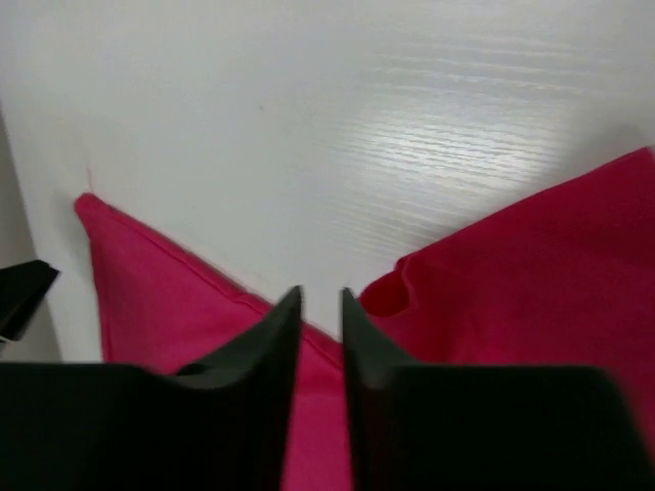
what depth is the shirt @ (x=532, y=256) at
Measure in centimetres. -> About 15.8 centimetres.
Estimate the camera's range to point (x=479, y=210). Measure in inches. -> Roughly 6.7 inches from the viewpoint.
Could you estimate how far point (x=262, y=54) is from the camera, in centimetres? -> Approximately 21.9 centimetres.
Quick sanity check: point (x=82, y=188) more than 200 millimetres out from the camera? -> yes
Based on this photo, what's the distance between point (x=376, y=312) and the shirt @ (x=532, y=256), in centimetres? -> ~7.5 centimetres
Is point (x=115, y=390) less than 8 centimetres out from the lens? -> yes
